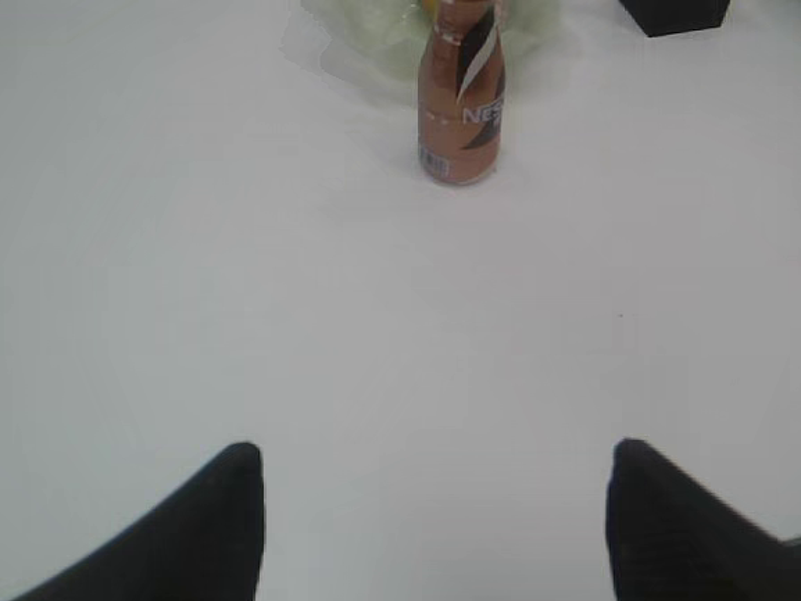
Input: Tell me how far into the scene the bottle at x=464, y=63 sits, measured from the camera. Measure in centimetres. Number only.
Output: 41.7
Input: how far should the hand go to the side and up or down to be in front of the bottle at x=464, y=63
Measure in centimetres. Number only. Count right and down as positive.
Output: (+2.0, -6.3)
